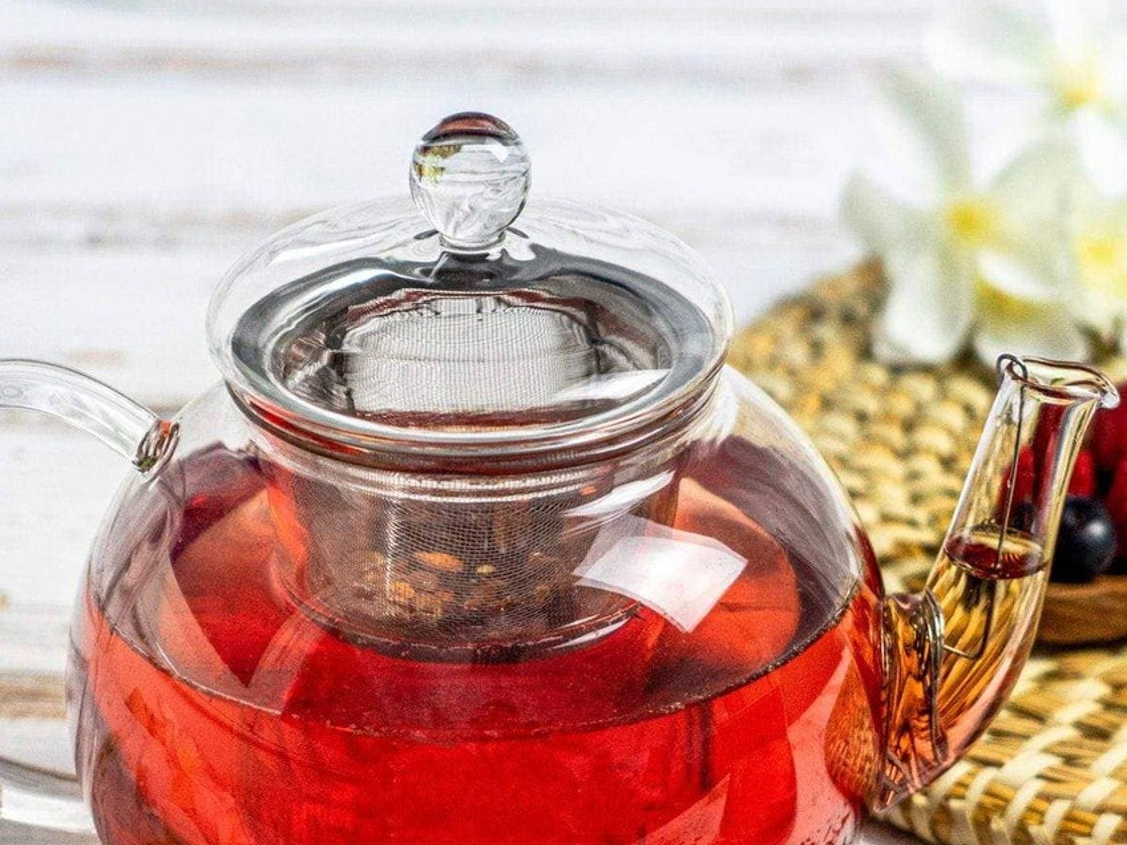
So how far away from us is the teapot lid in this picture (inches)?
roughly 22.4 inches
What's the span of the teapot lid along its longest direction (inches)?
roughly 2.9 inches
